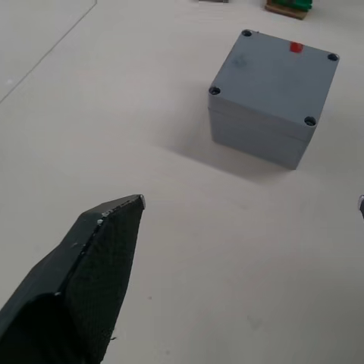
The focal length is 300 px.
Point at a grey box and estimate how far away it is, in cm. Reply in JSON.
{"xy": [257, 139], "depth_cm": 22.3}
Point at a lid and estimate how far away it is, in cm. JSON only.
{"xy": [272, 79], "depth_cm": 20.4}
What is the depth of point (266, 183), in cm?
23.4
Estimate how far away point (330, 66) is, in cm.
21.2
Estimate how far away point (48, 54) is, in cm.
29.6
